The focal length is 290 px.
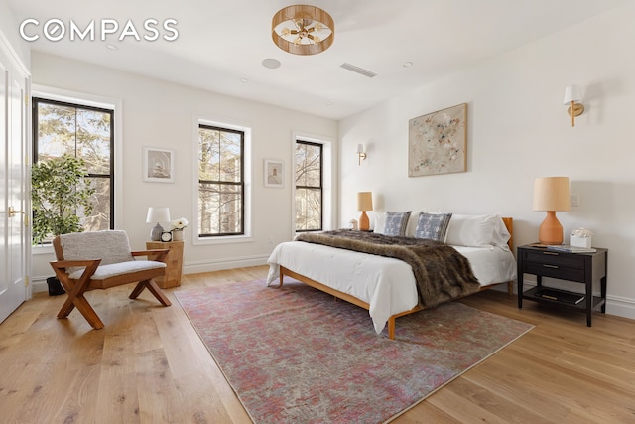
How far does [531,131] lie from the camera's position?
327 centimetres

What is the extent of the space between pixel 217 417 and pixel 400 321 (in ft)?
5.57

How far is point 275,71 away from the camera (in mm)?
3943

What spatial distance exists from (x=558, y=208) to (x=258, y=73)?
379 centimetres

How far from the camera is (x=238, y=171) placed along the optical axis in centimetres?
507

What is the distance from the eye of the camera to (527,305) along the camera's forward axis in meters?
3.00

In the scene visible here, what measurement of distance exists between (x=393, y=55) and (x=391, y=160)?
5.74ft

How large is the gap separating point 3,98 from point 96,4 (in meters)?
1.16

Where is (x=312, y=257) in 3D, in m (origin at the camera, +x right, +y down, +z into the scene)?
(-0.06, 0.48, 3.05)

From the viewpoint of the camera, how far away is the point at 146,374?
1760 millimetres

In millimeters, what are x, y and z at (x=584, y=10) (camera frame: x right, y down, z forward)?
(2488, -1874, 2719)

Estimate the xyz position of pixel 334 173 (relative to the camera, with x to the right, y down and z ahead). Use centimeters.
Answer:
(36, -79, 598)

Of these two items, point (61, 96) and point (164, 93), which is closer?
point (61, 96)

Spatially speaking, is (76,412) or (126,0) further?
(126,0)

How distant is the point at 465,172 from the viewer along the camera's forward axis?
153 inches

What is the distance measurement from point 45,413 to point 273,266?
2386 millimetres

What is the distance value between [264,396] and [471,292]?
6.92 ft

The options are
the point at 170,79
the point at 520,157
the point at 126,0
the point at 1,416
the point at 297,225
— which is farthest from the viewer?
the point at 297,225

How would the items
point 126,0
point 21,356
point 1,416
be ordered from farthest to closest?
point 126,0 > point 21,356 > point 1,416

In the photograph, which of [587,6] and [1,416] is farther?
[587,6]

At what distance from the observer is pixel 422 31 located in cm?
302

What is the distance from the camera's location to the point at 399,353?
2018 millimetres

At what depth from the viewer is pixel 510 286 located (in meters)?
3.35
